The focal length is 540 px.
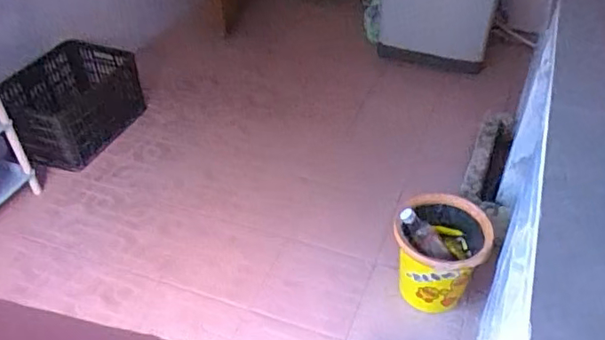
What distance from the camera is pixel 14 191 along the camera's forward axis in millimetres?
1728

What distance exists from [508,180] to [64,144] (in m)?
1.412

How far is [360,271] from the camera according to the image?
5.086 ft

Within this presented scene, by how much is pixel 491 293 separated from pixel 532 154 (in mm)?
410

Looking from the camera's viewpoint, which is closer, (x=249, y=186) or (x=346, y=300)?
(x=346, y=300)

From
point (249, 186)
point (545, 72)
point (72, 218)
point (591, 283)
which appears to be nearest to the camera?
point (591, 283)

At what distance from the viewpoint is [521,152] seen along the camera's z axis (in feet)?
4.972

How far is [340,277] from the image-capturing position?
1554mm

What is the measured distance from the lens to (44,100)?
1906mm

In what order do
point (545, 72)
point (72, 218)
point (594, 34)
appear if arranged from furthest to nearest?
point (72, 218) → point (594, 34) → point (545, 72)

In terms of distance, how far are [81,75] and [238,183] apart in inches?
26.19

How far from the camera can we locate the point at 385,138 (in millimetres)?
1997

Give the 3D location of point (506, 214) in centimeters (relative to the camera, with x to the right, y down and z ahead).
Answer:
(60.7, 13.2, 158.3)

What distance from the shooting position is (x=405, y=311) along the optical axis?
4.878ft

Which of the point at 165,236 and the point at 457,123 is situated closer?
the point at 165,236

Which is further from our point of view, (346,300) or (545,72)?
(346,300)

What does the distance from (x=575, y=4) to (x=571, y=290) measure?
1118 millimetres

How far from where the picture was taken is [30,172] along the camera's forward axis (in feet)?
5.708

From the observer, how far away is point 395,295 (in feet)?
4.956

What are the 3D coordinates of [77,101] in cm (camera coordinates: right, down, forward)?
(-77.9, -23.7, 194.4)

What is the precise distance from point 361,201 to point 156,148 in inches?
29.14

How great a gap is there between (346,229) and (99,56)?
1.059 meters

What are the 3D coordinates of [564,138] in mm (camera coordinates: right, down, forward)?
(427, -52, 866)
